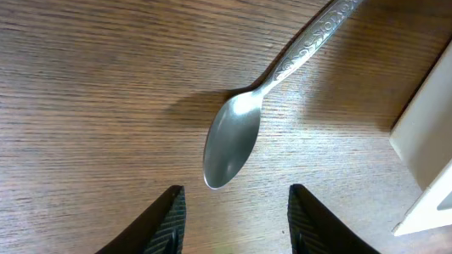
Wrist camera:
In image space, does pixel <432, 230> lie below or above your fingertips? below
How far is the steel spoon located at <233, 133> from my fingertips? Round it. 0.04 m
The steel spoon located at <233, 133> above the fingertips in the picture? yes
